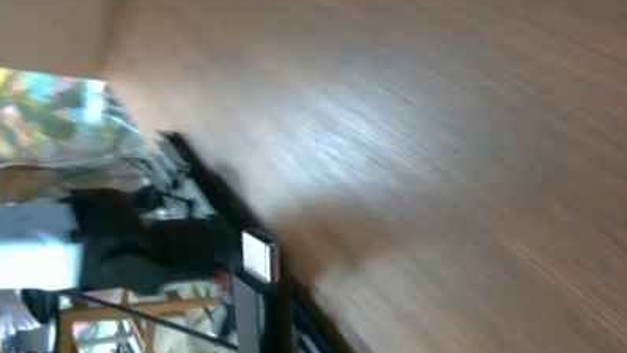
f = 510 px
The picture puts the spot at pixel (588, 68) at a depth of 266 millimeters.
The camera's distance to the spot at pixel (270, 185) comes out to 472 millimeters.
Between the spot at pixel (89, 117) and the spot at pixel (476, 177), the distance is 2650 millimeters.
